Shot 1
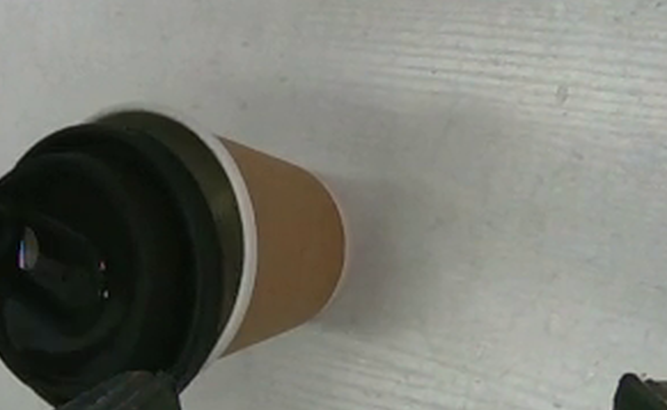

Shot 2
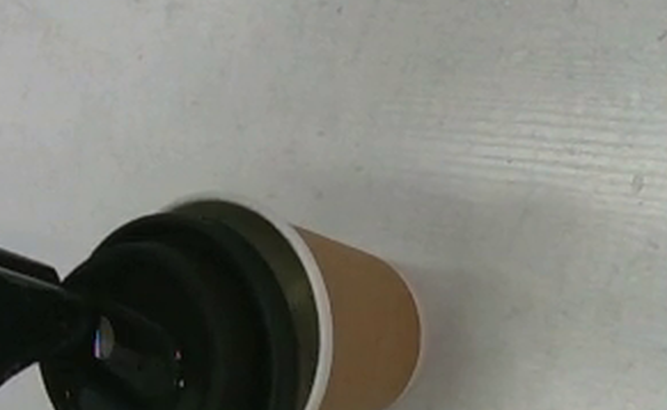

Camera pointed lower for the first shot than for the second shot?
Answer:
Yes.
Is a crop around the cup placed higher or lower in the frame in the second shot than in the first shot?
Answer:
Lower.
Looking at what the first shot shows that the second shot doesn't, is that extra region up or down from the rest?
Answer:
Down.
